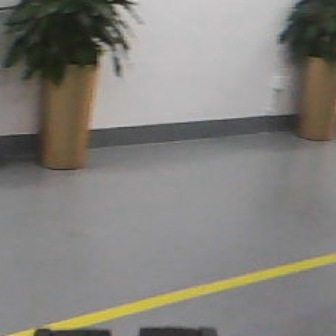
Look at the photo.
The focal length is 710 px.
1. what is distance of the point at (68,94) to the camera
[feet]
11.5 feet
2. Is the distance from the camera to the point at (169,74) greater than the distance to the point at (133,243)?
yes
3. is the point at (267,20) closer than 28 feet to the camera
yes
